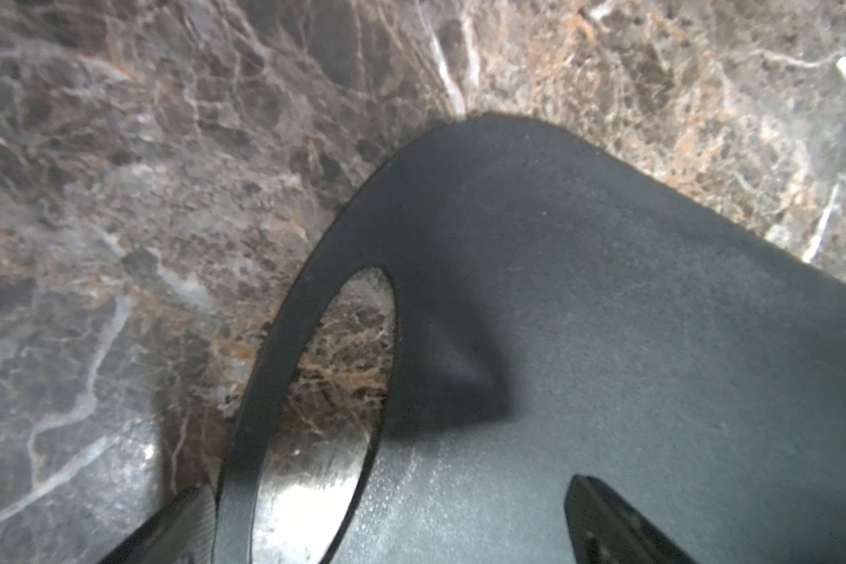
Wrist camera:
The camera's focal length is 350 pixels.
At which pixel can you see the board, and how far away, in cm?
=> <593, 297>, 11.7 centimeters
